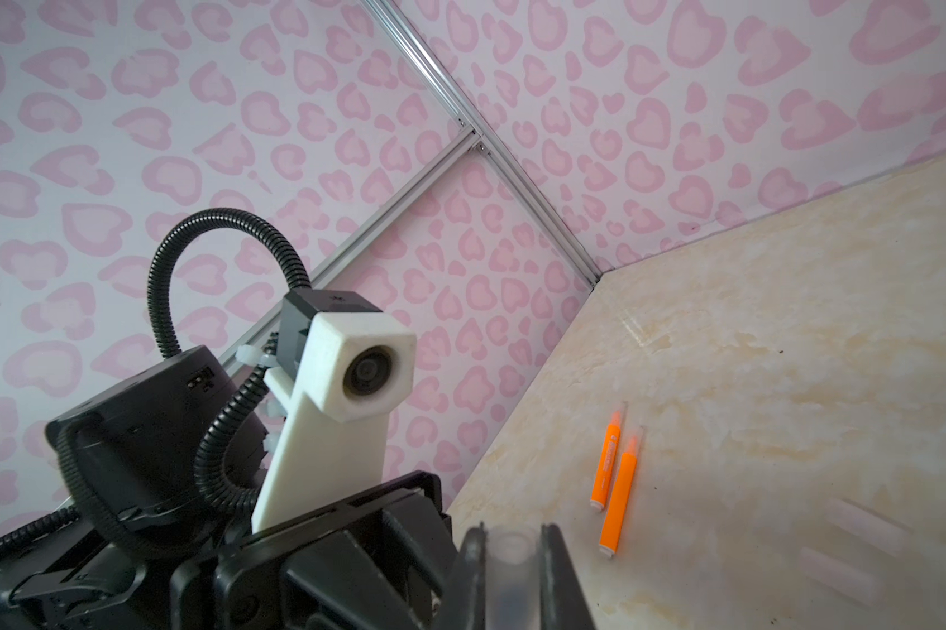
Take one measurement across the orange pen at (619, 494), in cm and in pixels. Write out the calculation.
Actual size ≈ 12.2 cm
Edge pixels: (605, 555), (634, 435)
Size in pixels = √((634 - 605)² + (555 - 435)²) = 123 px
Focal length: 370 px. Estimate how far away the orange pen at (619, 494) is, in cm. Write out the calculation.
Depth = focal length · actual size / size in pixels = 370 · 12.2 / 123 = 36.7 cm
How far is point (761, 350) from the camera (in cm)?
38.0
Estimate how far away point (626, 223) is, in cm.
74.1
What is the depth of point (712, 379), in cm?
40.1
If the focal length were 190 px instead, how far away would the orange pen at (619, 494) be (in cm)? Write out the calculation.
Depth = focal length · actual size / size in pixels = 190 · 12.2 / 123 = 18.8 cm
